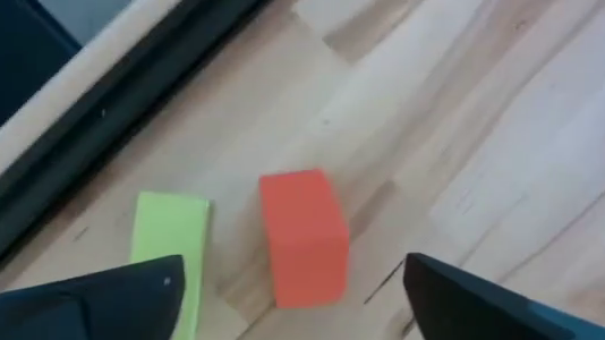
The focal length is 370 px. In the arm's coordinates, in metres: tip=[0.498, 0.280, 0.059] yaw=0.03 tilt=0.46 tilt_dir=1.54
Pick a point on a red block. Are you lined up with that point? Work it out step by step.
Red block: at (305, 237)
Going straight down, the gripper lands at: (285, 267)
Offset right in the image ~ 0.007 m
Offset up in the image ~ 0.012 m
Image right, in the arm's axes = (cos(yaw), sin(yaw)) = (cos(0.03), sin(0.03)) = (1.000, 0.030)
Image up, in the arm's axes = (-sin(yaw), cos(yaw)) = (-0.030, 1.000)
Move = offset right * image right + offset up * image up = 0.007 * (1.000, 0.030) + 0.012 * (-0.030, 1.000) = (0.007, 0.012) m
New position = tip + move = (0.498, 0.280) + (0.007, 0.012) = (0.505, 0.292) m
Length of the move = sqrt(0.007**2 + 0.012**2) = 0.014 m
Lined up (within 0.02 m)? 0.014 < 0.02, so yes
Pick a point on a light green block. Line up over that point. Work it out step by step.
Light green block: at (171, 229)
Going straight down, the gripper lands at: (285, 267)
Offset right in the image ~ -0.045 m
Offset up in the image ~ 0.014 m
Image right, in the arm's axes = (cos(yaw), sin(yaw)) = (cos(0.03), sin(0.03)) = (1.000, 0.030)
Image up, in the arm's axes = (-sin(yaw), cos(yaw)) = (-0.030, 1.000)
Move = offset right * image right + offset up * image up = -0.045 * (1.000, 0.030) + 0.014 * (-0.030, 1.000) = (-0.045, 0.013) m
New position = tip + move = (0.498, 0.280) + (-0.045, 0.013) = (0.453, 0.293) m
Length of the move = sqrt((-0.045)**2 + 0.013**2) = 0.047 m
Lined up before moving (within 0.02 m)? 0.047 >= 0.02, so no
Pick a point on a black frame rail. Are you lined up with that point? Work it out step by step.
Black frame rail: at (122, 113)
Going straight down, the gripper lands at: (285, 267)
Offset right in the image ~ -0.066 m
Offset up in the image ~ 0.061 m
Image right, in the arm's axes = (cos(yaw), sin(yaw)) = (cos(0.03), sin(0.03)) = (1.000, 0.030)
Image up, in the arm's axes = (-sin(yaw), cos(yaw)) = (-0.030, 1.000)
Move = offset right * image right + offset up * image up = -0.066 * (1.000, 0.030) + 0.061 * (-0.030, 1.000) = (-0.068, 0.059) m
New position = tip + move = (0.498, 0.280) + (-0.068, 0.059) = (0.430, 0.339) m
Length of the move = sqrt((-0.068)**2 + 0.059**2) = 0.090 m
Lined up (within 0.02 m)? 0.090 >= 0.02, so no
